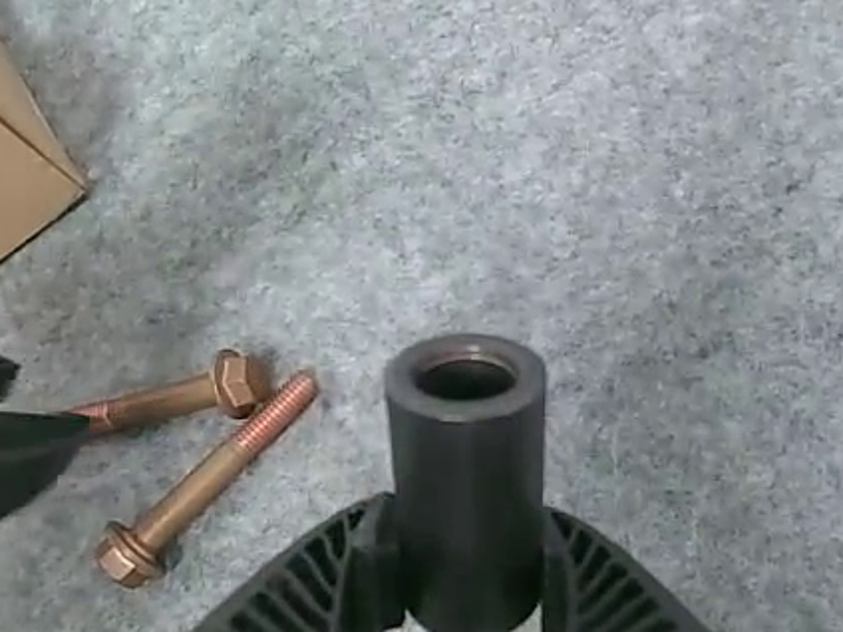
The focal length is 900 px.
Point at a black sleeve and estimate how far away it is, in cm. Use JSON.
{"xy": [462, 460], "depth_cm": 10.9}
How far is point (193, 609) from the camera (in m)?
0.244
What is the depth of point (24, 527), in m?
0.265
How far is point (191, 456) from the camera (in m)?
0.261
